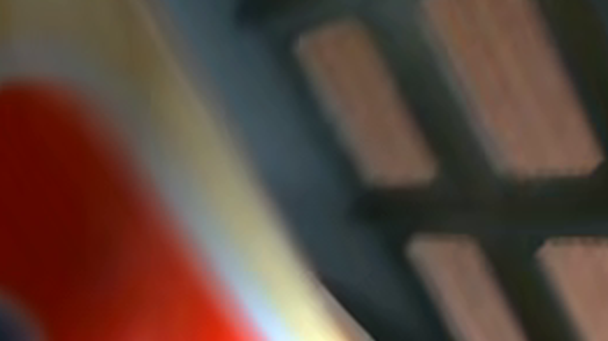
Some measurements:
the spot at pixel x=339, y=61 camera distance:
10.7 cm
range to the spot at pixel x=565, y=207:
9.7 cm
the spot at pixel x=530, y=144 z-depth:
9.5 cm
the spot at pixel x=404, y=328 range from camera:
13.1 cm
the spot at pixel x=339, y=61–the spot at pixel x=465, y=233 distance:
3.0 cm
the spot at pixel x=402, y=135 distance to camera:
10.8 cm
